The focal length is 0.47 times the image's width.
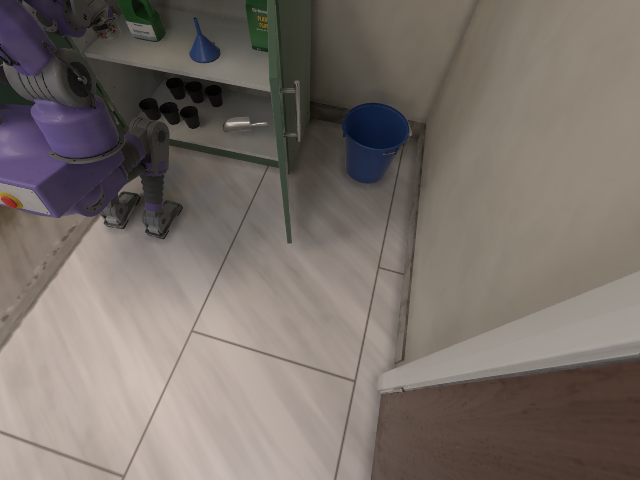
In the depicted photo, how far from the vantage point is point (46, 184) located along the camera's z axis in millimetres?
700

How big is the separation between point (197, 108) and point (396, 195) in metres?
1.07

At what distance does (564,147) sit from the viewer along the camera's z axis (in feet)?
1.50

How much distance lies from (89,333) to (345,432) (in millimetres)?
970

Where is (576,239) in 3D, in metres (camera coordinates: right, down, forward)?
(0.324, -0.001, 0.395)

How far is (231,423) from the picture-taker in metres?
1.02

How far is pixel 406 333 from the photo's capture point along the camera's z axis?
1.08 meters

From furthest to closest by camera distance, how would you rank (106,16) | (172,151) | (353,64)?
(172,151) > (353,64) > (106,16)

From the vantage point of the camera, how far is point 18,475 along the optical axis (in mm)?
936

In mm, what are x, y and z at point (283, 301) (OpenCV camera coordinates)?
(-142, 239, 1217)

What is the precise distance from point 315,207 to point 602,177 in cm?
111.4

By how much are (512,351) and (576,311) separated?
0.11m

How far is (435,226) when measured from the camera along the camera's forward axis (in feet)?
3.35

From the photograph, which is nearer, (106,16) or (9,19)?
(9,19)

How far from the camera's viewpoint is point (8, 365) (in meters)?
1.07

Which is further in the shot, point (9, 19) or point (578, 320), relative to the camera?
point (9, 19)

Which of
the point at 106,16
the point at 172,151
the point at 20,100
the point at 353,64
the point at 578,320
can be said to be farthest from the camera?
the point at 172,151

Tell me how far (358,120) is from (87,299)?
1.33 m

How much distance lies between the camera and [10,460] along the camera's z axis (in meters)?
0.95

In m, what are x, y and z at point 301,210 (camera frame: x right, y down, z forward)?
(-0.084, -0.134, 1.416)

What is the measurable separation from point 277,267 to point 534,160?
37.70 inches

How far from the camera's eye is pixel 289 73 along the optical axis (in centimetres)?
112.1

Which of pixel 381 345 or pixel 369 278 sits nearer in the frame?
pixel 381 345
